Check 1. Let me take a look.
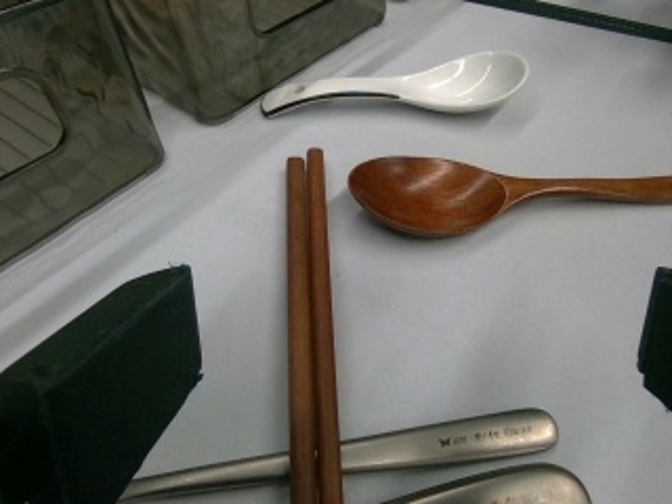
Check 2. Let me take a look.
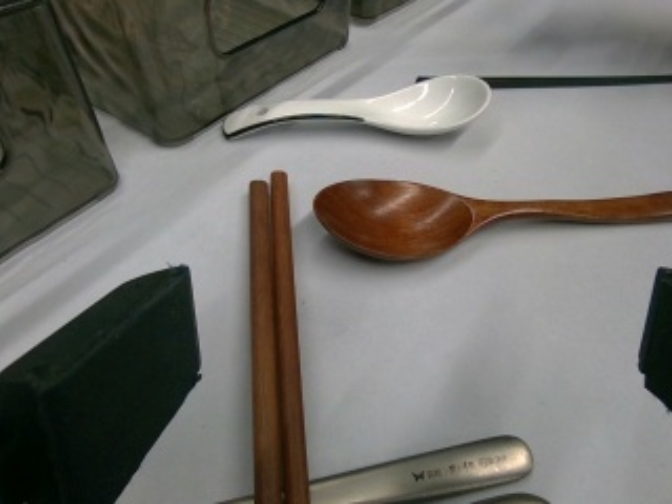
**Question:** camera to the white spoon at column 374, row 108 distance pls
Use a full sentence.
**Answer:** By my estimate, the white spoon at column 374, row 108 is 23.3cm from the camera.

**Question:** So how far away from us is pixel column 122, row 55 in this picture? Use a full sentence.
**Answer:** From where the picture was taken, pixel column 122, row 55 is about 19.2cm away.

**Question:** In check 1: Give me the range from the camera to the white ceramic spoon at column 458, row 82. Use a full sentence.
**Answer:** The depth of the white ceramic spoon at column 458, row 82 is 23.4cm.

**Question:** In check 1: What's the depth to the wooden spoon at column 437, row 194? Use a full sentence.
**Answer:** The photo places the wooden spoon at column 437, row 194 at a depth of 18.0cm.

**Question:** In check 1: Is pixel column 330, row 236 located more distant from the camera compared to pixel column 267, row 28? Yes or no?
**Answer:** no

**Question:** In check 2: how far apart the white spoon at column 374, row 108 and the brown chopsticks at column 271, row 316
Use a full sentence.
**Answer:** A straight line from the white spoon at column 374, row 108 to the brown chopsticks at column 271, row 316 would be 12.9cm long.

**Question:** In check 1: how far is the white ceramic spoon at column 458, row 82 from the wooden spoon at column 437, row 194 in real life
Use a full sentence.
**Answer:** Going straight from the wooden spoon at column 437, row 194 to the white ceramic spoon at column 458, row 82 covers 8.8cm.

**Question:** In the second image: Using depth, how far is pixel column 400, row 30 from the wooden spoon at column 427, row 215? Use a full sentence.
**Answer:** The distance separating pixel column 400, row 30 and the wooden spoon at column 427, row 215 is roughly 19.4cm.

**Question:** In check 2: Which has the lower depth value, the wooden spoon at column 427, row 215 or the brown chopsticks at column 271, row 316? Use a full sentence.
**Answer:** Between the brown chopsticks at column 271, row 316 and the wooden spoon at column 427, row 215, the nearer to the camera turns out to be the brown chopsticks.

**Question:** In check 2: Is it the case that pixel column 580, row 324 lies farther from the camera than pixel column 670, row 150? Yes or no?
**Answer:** no

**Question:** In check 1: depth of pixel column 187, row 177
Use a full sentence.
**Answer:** The distance between the lens and pixel column 187, row 177 is 20.7cm.

